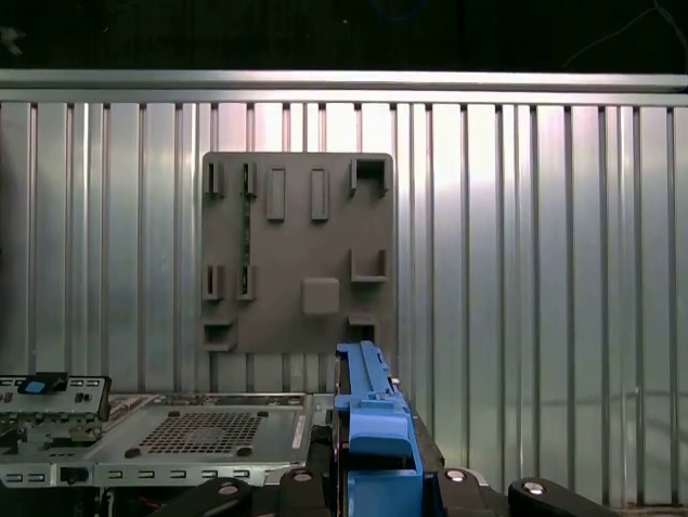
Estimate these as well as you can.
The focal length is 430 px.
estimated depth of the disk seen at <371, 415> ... 0.127 m
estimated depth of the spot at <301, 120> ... 0.475 m
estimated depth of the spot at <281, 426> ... 0.364 m
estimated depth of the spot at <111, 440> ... 0.330 m
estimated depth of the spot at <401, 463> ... 0.121 m
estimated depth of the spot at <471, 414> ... 0.473 m
